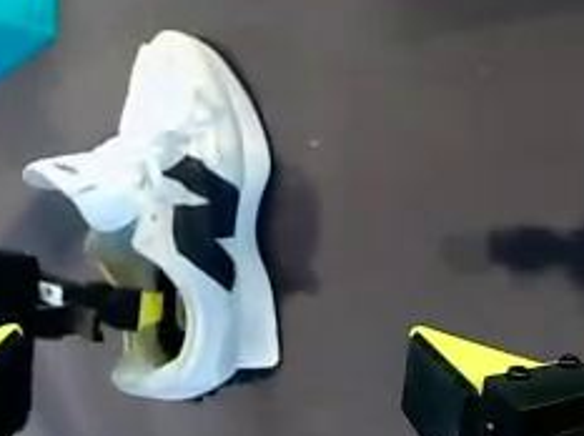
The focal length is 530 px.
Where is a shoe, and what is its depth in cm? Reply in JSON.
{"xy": [174, 186], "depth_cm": 36.7}
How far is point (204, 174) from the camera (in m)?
0.381
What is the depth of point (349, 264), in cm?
35.8
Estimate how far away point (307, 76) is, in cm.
38.8
